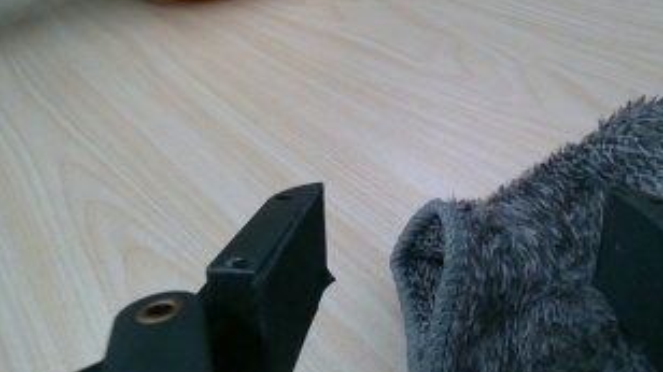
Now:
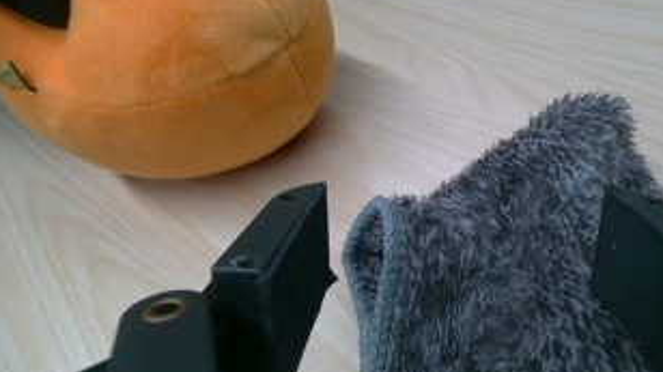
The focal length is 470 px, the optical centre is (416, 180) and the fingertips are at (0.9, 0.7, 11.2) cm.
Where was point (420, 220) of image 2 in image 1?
[483, 228]
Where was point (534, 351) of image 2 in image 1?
out of view
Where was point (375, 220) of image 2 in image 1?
[430, 224]
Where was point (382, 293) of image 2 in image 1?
[439, 305]
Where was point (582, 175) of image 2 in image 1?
out of view
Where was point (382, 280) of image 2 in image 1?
[440, 291]
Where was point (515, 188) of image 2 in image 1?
[581, 196]
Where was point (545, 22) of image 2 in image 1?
[601, 17]
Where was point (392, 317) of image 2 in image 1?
[450, 330]
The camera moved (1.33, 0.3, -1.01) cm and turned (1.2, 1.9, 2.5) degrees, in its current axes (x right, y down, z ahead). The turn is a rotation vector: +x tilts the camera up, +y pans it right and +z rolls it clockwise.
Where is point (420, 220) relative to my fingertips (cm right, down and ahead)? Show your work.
Same point in image 1: (483, 228)
Lens distortion: small
With the camera's turn undone = (483, 228) rotated by (-1.2, -1.9, -2.5) degrees = (470, 235)
Parallax in x = 470 - 420 = 50 px
Pixels from centre = 470 - 416 = 54 px
Depth = (focal length * move right - pixels from centre * move ahead) / parallax = (470 * 1.33 - 54 * (-1.01)) / 50 = (625.1 - (-54.54)) / 50 = 679.64 / 50 = 13.6 cm
Right of the camera = (x - centre x) * depth / focal length = (420 - 416) * 13.6 / 470 = 0.1 cm
Down from the camera = (y - centre y) * depth / focal length = (220 - 180) * 13.6 / 470 = 1.2 cm
From the fingertips = (right, down, depth) - fingertips = (0.1, 1.2, 13.6) - (0.9, 0.7, 11.2) = (-0.8, 0.5, 2.4) cm
Would closing now pinch that exact spot? no
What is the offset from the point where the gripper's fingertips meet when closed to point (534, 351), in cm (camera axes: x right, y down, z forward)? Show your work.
Same point in image 1: out of view, so can't triangulate
Depth by eye ~ 10.5 cm
Right of the camera = (x - centre x) * depth / focal length = (534 - 416) * 10.5 / 470 = 2.6 cm
Down from the camera = (y - centre y) * depth / focal length = (351 - 180) * 10.5 / 470 = 3.8 cm
From the fingertips = (right, down, depth) - fingertips = (2.6, 3.8, 10.5) - (0.9, 0.7, 11.2) = (1.7, 3.1, -0.7) cm
Would closing now pinch that exact spot? no
